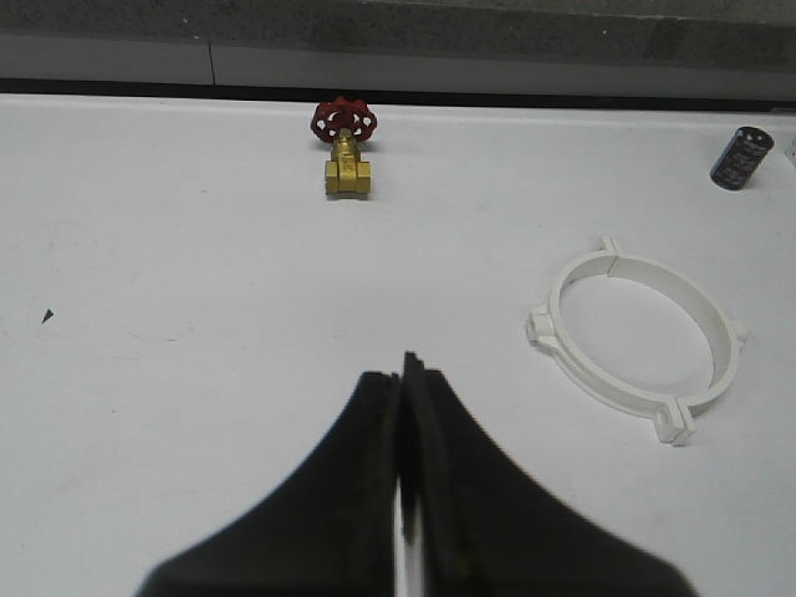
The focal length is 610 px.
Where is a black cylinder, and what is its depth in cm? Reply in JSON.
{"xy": [750, 143], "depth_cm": 48.7}
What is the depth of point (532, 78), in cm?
55.0
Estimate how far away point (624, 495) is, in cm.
33.8
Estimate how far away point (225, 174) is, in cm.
47.1
